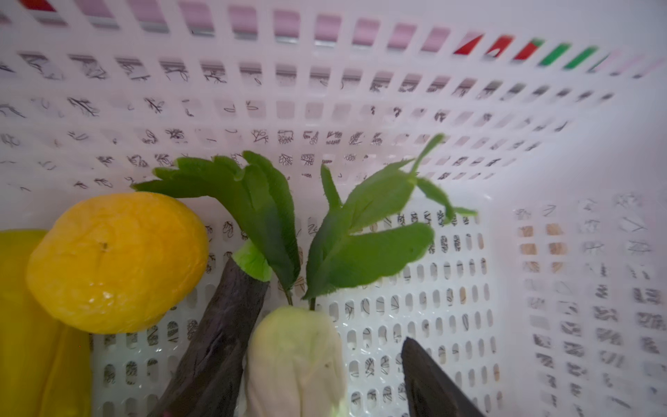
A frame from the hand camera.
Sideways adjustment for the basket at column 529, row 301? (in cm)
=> right by 12.7 cm
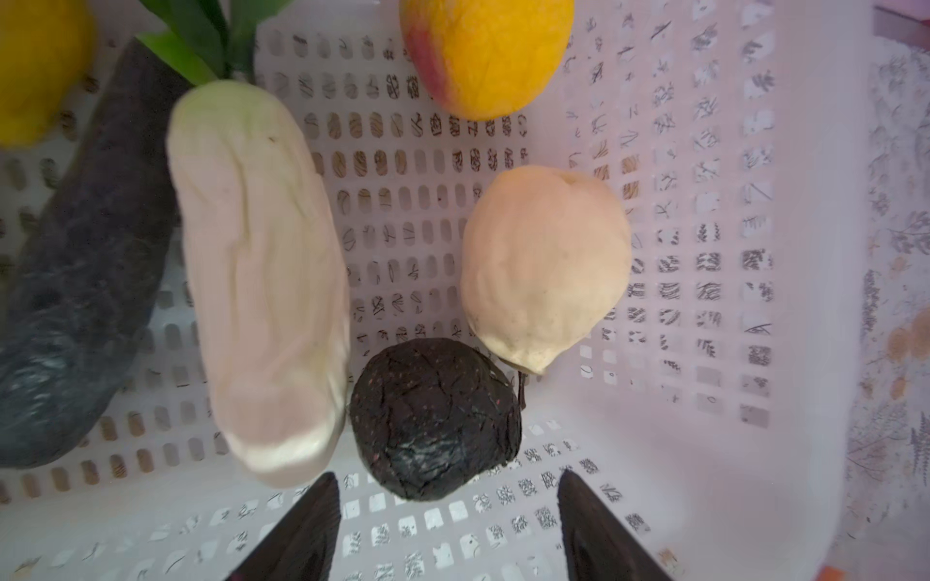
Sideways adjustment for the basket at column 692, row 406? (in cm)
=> right by 9.6 cm
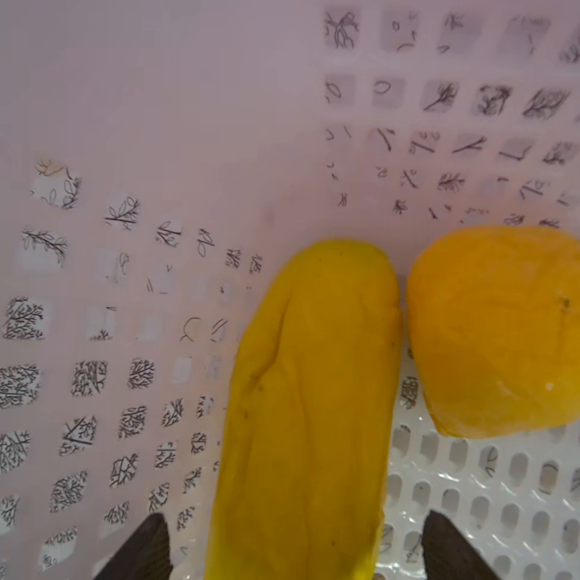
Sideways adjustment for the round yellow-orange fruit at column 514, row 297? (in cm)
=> right by 4.8 cm
